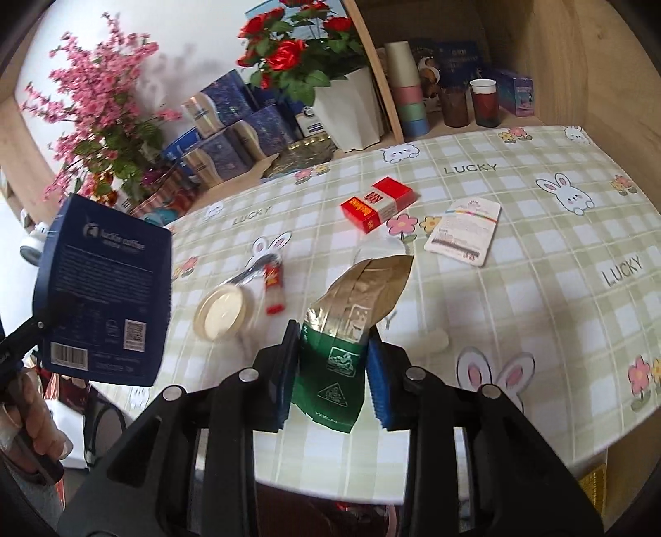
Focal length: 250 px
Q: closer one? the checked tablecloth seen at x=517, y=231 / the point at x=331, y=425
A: point at x=331, y=425
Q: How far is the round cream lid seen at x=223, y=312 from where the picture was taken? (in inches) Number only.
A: 13.1
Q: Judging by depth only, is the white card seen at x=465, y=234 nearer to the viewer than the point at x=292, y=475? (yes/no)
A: No
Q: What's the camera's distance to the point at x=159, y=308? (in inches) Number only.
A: 7.5
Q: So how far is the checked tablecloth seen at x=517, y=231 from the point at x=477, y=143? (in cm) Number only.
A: 23.9
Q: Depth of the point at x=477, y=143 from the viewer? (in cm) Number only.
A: 37.8
